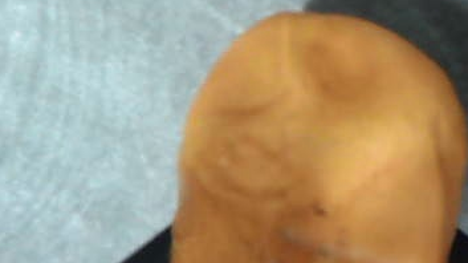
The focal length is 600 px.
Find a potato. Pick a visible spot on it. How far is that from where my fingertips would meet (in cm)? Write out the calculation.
Where the fingertips would meet: pixel (307, 236), depth ≈ 12.3 cm
Potato: pixel (320, 161), depth ≈ 9.0 cm
Forward = object depth - fingertip depth = 9.0 - 12.3 = -3.3 cm
Right of the fingertips ≈ 0.2 cm
Down from the fingertips ≈ -1.9 cm
Distance = sqrt(forward^2 + right^2 + down^2) = sqrt((-3.3)^2 + 0.2^2 + (-1.9)^2) = 3.8 cm
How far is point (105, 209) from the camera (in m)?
0.156
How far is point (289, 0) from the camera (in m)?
0.130
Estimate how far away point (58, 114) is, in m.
0.154
